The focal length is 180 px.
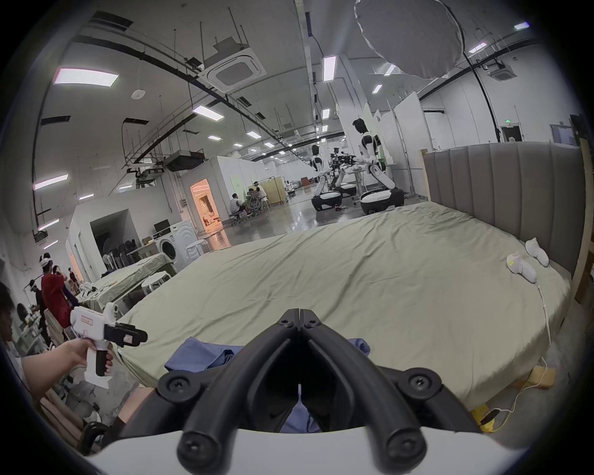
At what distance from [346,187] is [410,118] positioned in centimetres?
298.9

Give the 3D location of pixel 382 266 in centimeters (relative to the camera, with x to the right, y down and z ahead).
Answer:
(28.8, 9.7, 54.0)

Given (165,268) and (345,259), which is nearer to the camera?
(345,259)

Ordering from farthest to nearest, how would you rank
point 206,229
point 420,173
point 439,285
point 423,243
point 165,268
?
point 206,229 > point 420,173 > point 165,268 > point 423,243 > point 439,285

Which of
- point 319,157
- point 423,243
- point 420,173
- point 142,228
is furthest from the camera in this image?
point 142,228

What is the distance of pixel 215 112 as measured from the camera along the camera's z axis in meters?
3.719

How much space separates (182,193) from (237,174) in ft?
9.671

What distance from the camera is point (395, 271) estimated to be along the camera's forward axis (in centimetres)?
49.3

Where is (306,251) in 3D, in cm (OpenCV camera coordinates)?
(4.7, 7.0, 86.1)

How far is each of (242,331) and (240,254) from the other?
2.416 ft

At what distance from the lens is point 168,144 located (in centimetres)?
620.1

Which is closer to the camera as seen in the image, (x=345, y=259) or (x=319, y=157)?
(x=345, y=259)

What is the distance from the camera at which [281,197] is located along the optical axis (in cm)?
804.5

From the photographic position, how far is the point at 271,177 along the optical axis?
8.167 meters

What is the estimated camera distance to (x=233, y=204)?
666.6 centimetres

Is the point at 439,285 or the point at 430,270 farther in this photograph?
the point at 430,270

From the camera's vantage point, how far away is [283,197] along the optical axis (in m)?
8.058

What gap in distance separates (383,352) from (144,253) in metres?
3.878

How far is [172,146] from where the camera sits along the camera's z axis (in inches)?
250.82

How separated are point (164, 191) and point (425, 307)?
9.563 meters

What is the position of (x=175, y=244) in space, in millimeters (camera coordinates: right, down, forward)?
(-2034, 121, 2503)

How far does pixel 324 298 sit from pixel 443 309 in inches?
12.63

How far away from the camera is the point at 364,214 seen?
9.637 feet
